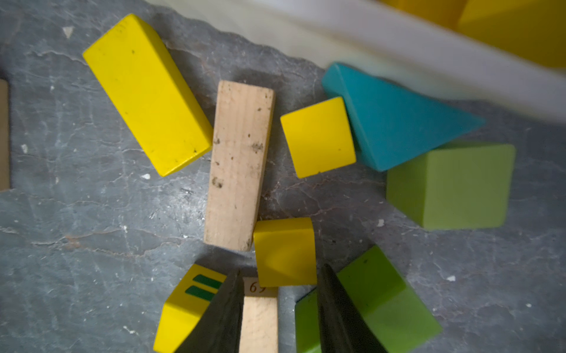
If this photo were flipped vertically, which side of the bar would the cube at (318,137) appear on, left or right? Right.
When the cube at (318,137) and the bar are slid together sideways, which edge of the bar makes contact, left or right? Right.
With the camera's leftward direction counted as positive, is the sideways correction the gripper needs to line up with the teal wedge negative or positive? Negative.
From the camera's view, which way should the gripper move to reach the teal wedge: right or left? Right.
